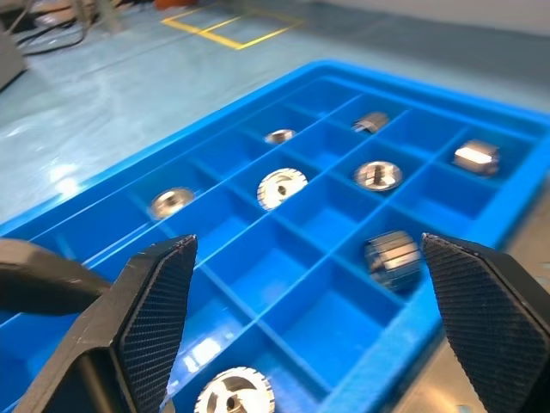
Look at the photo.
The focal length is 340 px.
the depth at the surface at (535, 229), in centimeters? Approx. 22.7 centimeters
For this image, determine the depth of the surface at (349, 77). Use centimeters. Approx. 31.5 centimeters
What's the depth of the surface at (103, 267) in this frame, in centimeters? Approx. 21.0 centimeters
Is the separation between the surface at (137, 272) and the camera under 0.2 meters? Yes
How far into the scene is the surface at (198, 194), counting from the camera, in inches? Approx. 11.4 inches
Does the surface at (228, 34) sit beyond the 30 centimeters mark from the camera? Yes
